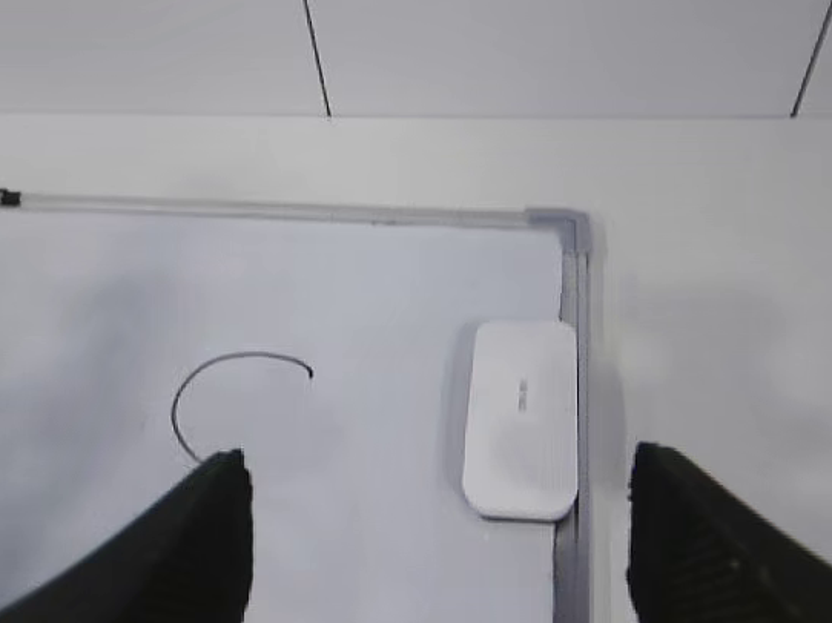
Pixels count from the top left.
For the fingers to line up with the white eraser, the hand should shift 5.3 cm to the right.
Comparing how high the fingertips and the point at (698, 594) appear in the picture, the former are higher.
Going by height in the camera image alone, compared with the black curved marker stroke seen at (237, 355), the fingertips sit lower.
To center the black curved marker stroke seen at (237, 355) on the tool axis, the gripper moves 12.7 cm to the left and 14.5 cm down.
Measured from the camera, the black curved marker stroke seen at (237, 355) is 50.3 cm away.
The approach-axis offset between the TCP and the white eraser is 27.1 cm.
